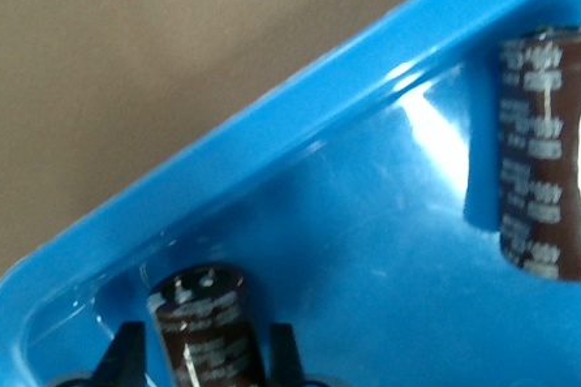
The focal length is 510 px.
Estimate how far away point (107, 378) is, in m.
0.12
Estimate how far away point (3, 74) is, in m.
0.15
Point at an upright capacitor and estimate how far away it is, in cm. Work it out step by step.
Location: (212, 366)
Edges: (169, 368), (257, 340)
Apparent span = sqrt((257 - 169)**2 + (368 - 340)**2) = 92 px
Actual span ~ 2.6 cm
Depth = focal length * actual span / apparent span = 510 * 2.6 / 92 = 14.4 cm
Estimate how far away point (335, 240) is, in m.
0.16
